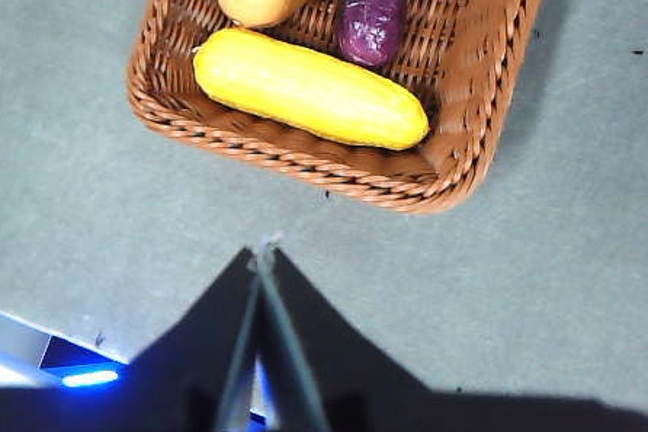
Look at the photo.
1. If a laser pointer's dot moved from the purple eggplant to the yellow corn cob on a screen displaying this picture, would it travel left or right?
left
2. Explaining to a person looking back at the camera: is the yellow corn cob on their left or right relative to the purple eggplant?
right
